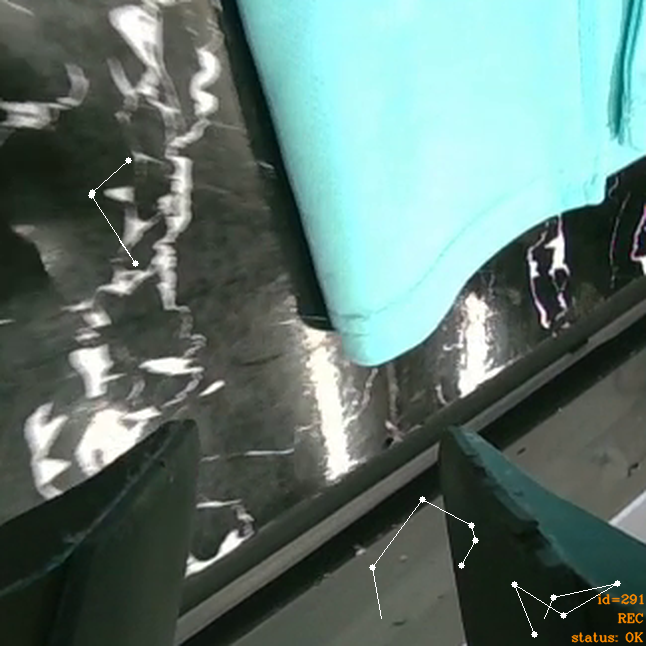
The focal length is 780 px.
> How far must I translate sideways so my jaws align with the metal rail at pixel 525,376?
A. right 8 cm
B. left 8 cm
A
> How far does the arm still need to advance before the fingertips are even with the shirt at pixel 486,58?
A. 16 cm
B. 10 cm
B
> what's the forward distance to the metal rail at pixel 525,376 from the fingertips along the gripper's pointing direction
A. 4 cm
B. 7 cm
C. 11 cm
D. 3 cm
C
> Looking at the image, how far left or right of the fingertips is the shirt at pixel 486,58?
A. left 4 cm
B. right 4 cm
B
